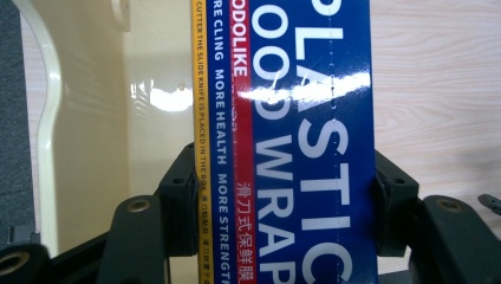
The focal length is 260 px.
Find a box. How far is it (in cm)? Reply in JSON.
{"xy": [282, 86], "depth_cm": 7.9}
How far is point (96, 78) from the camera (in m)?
0.249
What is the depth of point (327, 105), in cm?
8.0
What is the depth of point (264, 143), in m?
0.078
